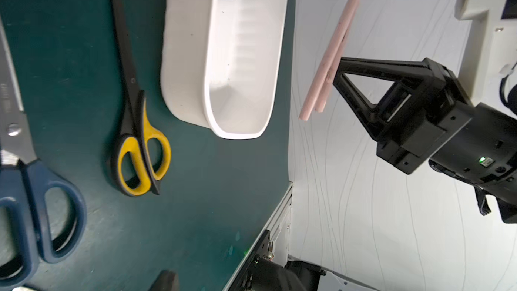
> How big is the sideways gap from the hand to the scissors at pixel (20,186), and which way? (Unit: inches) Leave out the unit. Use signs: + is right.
-4.8
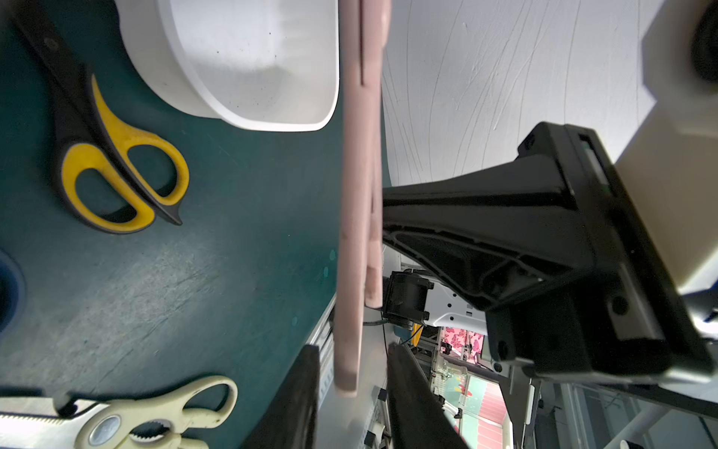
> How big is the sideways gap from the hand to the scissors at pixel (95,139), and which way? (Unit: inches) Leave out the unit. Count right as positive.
-5.7
